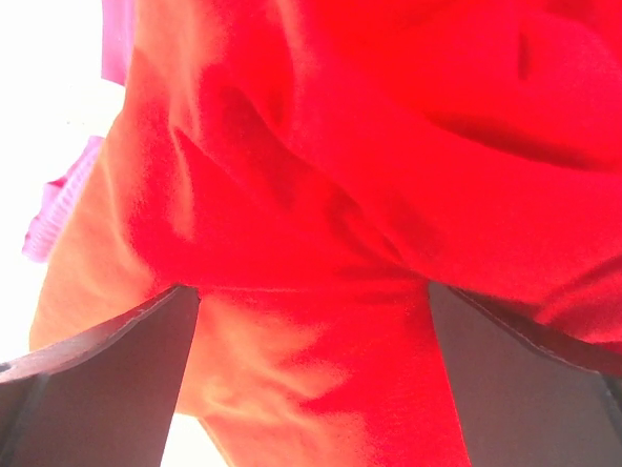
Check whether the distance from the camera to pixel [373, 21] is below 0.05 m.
nope
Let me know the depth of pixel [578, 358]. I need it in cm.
7.3 cm
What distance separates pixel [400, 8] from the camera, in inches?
4.0 in
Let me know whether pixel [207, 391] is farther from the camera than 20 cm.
nope
